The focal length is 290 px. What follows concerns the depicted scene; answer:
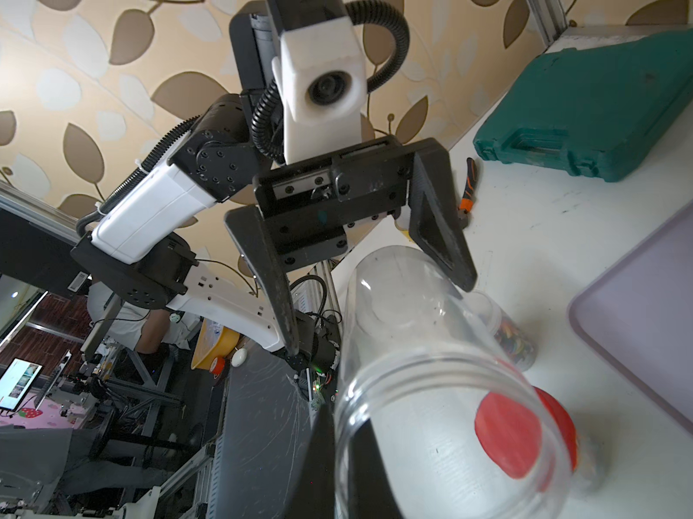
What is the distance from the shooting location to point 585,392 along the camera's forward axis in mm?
328

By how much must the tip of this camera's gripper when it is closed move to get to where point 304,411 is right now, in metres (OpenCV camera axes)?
(-0.087, 0.256, 0.532)

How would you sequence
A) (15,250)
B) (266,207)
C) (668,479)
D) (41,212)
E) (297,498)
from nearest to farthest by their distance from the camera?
1. (297,498)
2. (266,207)
3. (668,479)
4. (41,212)
5. (15,250)

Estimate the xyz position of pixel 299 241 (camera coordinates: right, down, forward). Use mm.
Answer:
(-35, -13, 219)

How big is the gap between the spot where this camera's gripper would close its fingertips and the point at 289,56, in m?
0.142

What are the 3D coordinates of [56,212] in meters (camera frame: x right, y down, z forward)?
(-0.684, -0.104, 0.652)

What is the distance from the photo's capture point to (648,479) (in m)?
0.273

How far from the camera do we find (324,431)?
81 millimetres

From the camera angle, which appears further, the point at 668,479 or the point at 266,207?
the point at 668,479

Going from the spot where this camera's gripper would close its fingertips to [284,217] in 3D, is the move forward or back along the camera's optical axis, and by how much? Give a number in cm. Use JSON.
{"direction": "forward", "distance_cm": 10.7}

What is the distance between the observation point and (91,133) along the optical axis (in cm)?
58.7

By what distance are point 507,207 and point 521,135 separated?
0.118 metres

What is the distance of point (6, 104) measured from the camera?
536 mm

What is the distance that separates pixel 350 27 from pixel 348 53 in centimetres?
1.2

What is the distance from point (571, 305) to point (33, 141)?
3.274 feet

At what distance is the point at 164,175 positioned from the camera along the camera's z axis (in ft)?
0.894

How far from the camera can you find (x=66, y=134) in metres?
0.581

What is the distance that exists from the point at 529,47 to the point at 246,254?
0.802 m

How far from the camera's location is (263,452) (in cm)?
66.4

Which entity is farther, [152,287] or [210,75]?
[210,75]

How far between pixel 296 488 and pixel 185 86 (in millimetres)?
711

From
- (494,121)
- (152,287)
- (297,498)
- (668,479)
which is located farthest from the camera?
(494,121)

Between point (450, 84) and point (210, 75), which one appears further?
point (450, 84)

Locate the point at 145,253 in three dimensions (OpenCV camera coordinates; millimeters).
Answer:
(-252, -8, 353)

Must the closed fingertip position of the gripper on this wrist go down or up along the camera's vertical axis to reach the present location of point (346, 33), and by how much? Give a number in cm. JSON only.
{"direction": "up", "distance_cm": 14.7}

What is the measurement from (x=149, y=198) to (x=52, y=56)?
0.505m

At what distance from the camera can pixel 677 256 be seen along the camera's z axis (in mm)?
325
